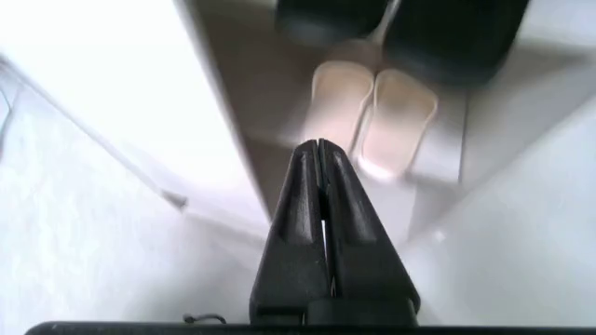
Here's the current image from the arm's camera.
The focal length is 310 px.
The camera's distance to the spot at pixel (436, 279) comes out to 671 millimeters.
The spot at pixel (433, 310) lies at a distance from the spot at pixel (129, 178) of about 852 millimeters.
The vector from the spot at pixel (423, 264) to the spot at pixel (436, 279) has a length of 40 millimeters.
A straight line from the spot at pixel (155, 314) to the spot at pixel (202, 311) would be 111 millimeters long.
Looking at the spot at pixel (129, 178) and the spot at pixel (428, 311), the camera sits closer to the spot at pixel (428, 311).
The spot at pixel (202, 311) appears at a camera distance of 695 millimeters.
